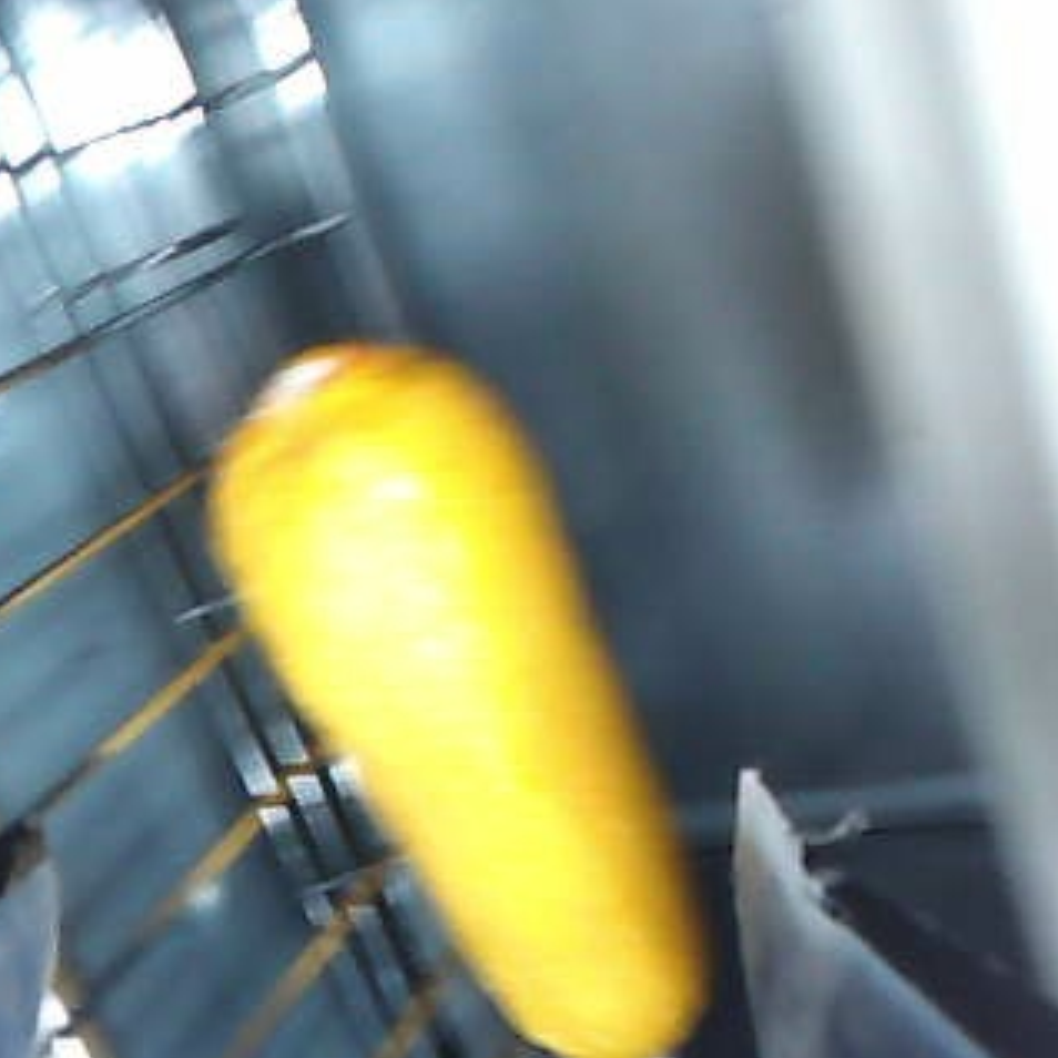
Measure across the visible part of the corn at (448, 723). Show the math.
Actual span ~ 4.4 cm
Edges: (347, 766), (611, 655)
Span in the image = sqrt((611 - 347)**2 + (766 - 655)**2) = 286 px
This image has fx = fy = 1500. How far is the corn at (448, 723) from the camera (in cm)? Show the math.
Distance = focal length * actual span / span in the image = 1500 * 4.4 / 286 = 23.1 cm
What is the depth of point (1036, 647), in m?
0.136
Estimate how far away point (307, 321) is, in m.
0.313
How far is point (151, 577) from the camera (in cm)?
29.2
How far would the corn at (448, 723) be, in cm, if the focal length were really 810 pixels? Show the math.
Distance = focal length * actual span / span in the image = 810 * 4.4 / 286 = 12.5 cm
